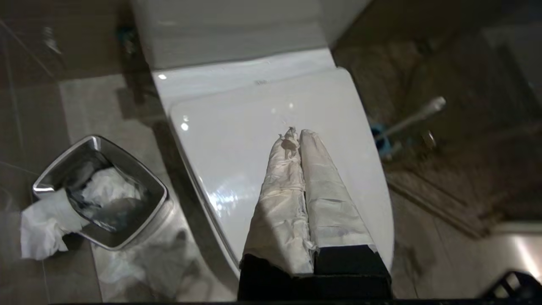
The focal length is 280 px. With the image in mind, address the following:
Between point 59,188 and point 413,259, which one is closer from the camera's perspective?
point 59,188

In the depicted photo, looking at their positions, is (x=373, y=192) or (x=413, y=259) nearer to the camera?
(x=373, y=192)

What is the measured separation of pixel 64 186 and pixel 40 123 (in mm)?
180

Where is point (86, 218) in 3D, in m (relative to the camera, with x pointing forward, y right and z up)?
(0.548, -0.372, -0.122)

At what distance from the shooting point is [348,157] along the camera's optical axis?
1.874 feet

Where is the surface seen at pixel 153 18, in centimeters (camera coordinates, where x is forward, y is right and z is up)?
(39.4, -17.2, 20.0)

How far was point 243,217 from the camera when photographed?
499 millimetres

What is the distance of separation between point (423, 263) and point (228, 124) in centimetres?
95.8

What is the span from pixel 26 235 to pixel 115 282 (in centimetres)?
39.1

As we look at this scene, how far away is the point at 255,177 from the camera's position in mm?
518

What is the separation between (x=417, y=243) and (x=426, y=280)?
0.133 metres

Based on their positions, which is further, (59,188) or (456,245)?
(456,245)

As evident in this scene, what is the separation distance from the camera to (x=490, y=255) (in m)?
1.104

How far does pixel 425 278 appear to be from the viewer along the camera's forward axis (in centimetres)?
103.2

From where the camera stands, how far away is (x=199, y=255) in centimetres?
86.7

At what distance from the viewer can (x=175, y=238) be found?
0.860 m

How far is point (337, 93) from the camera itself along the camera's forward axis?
592 mm
